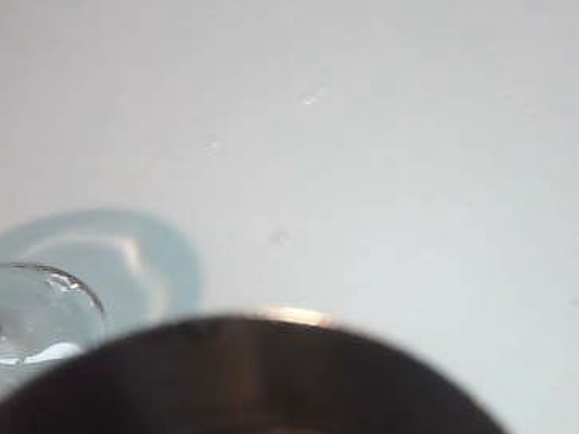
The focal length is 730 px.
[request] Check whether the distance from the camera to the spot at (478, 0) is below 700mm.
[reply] Yes
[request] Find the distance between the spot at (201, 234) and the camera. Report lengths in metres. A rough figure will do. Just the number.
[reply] 0.24
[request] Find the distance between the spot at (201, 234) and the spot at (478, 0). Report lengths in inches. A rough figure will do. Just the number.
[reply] 7
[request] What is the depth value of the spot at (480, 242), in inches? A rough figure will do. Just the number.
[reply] 9
